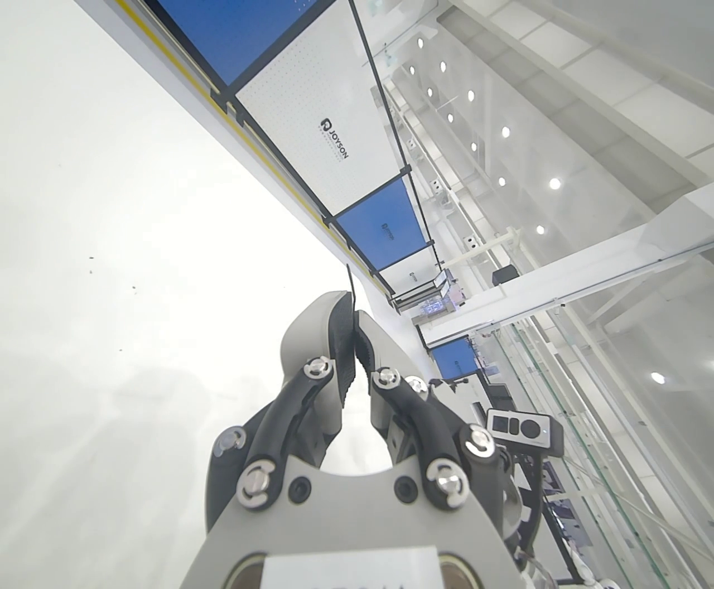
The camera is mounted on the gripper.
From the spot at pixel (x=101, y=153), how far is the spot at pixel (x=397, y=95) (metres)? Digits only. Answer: 6.83
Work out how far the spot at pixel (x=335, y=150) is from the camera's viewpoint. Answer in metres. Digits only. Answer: 2.13
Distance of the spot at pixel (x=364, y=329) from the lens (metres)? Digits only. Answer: 0.12
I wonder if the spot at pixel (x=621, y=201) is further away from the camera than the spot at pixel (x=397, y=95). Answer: no
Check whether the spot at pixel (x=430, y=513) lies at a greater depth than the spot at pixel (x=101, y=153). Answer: no
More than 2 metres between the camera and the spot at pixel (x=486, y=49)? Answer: yes
